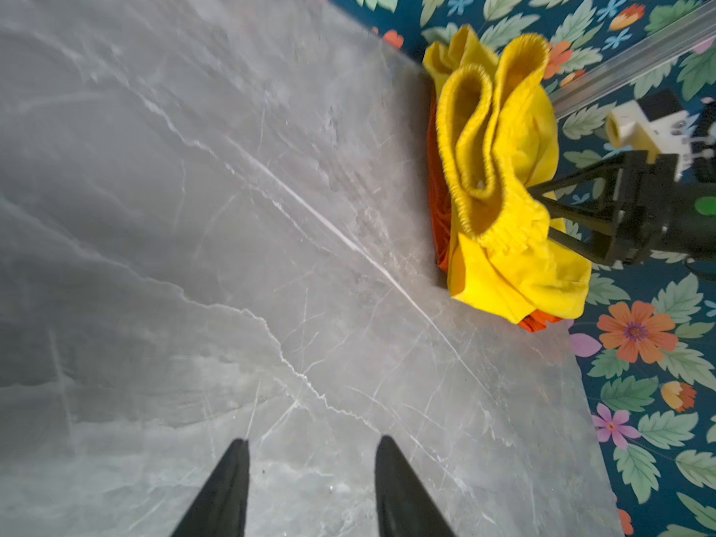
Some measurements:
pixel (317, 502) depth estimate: 7.5 inches.
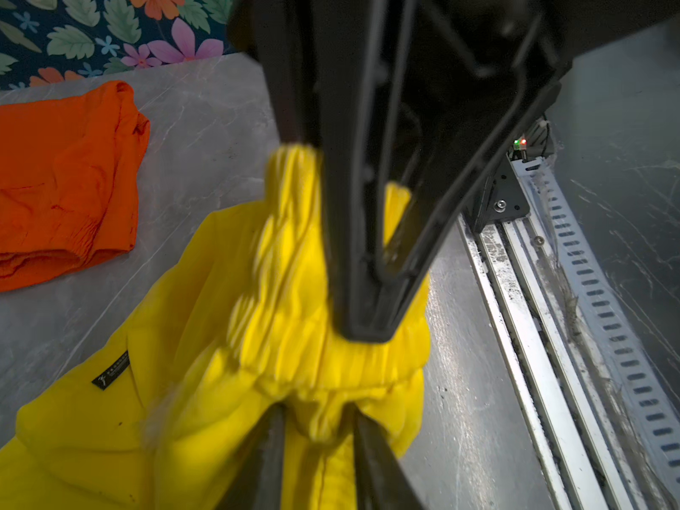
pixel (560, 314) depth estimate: 12.2 inches.
